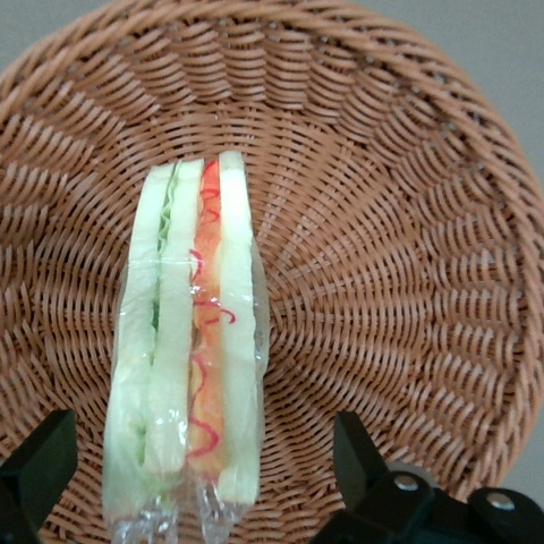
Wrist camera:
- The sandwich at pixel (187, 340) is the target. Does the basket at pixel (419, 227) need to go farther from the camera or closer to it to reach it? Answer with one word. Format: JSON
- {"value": "closer"}
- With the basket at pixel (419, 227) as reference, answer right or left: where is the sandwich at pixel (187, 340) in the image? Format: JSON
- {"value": "left"}
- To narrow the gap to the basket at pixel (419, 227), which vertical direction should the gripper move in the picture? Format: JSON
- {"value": "up"}
